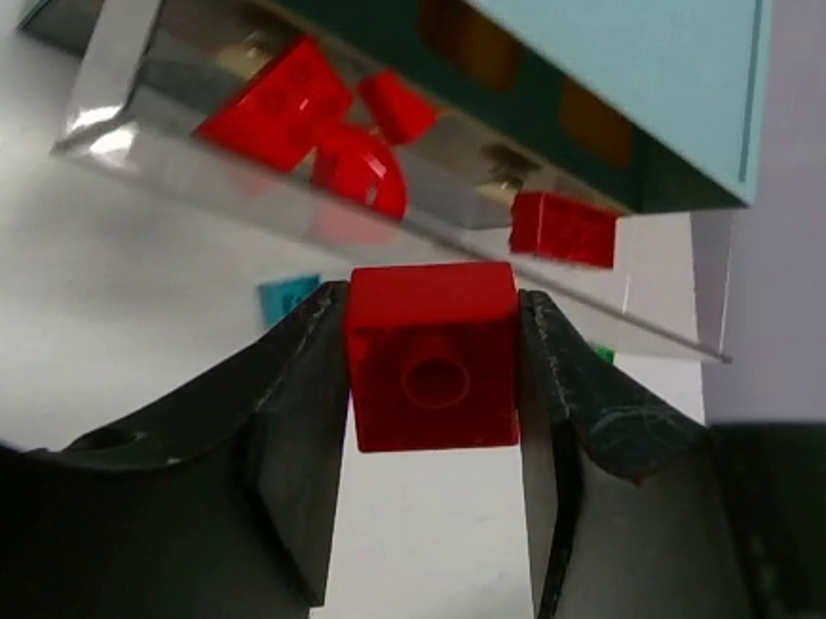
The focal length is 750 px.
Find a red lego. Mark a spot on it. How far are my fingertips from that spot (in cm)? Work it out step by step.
Where the fingertips would meet: at (435, 304), depth ≈ 14.9 cm
Red lego: at (431, 331), depth ≈ 13.2 cm
Ahead = object depth − fingertip depth = 13.2 − 14.9 = -1.7 cm
Right of the fingertips ≈ 0.0 cm
Down from the fingertips ≈ 0.3 cm
Total distance = √(ahead² + right² + down²) = √((-1.7)² + 0.0² + 0.3²) = 1.7 cm
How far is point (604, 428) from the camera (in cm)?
7.9
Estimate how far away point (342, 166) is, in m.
0.300
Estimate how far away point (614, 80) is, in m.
0.334
